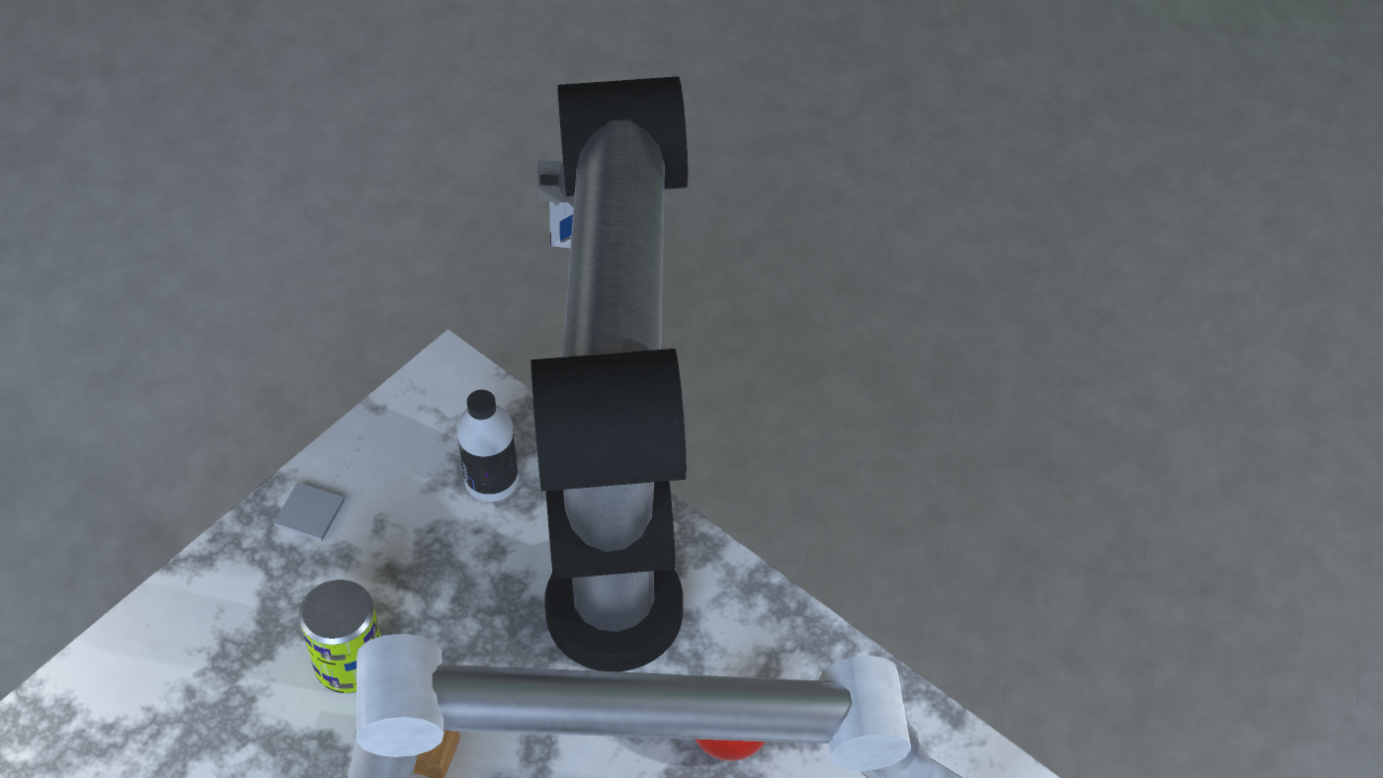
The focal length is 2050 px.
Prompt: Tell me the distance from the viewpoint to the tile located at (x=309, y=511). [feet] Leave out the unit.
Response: 7.3

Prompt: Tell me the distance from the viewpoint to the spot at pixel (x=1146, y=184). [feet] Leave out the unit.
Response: 11.3

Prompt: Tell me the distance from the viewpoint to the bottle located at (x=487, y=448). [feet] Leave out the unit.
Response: 7.1

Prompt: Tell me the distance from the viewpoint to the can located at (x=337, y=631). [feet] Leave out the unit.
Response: 6.6

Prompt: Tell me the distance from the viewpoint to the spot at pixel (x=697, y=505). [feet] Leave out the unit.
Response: 10.1

